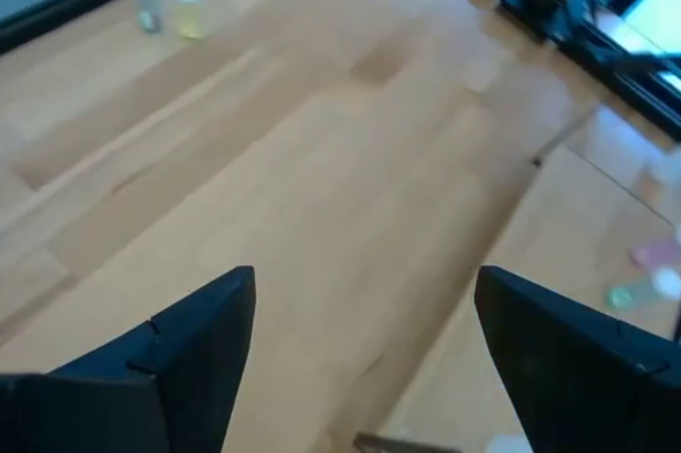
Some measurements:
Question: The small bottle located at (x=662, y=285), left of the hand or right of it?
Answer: right

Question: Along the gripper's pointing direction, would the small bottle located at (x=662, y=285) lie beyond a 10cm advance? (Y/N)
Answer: Y

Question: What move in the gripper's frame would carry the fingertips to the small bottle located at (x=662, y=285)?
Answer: right by 28.8cm; down by 13.3cm; forward by 24.1cm

